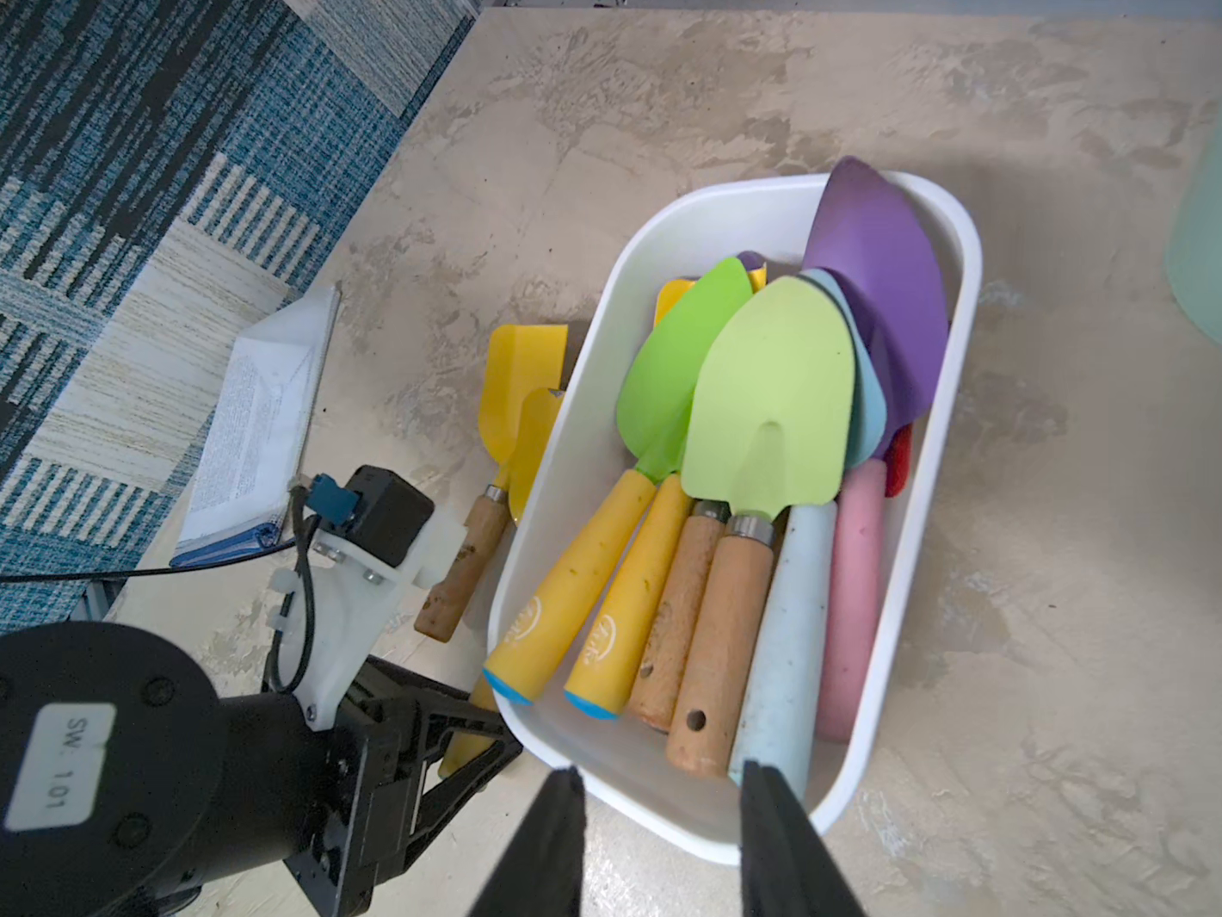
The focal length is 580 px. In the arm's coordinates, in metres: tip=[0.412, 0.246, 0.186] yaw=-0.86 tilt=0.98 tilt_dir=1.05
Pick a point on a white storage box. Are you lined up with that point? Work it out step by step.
White storage box: pixel (750, 214)
Where the gripper would land if it went straight down: (815, 786)
Offset right in the picture ≈ -0.004 m
Offset up in the picture ≈ 0.227 m
Picture right, in the arm's axes = (cos(yaw), sin(yaw)) = (cos(-0.86), sin(-0.86)) = (0.652, -0.758)
Picture up, in the arm's axes = (-sin(yaw), cos(yaw)) = (0.758, 0.652)
Move = offset right * picture right + offset up * picture up = -0.004 * (0.652, -0.758) + 0.227 * (0.758, 0.652) = (0.169, 0.151) m
Goal = tip + move = (0.412, 0.246) + (0.169, 0.151) = (0.581, 0.397) m
Length of the move = sqrt(0.169^2 + 0.151^2) = 0.227 m
Lined up (within 0.02 m)? 0.227 >= 0.02, so no
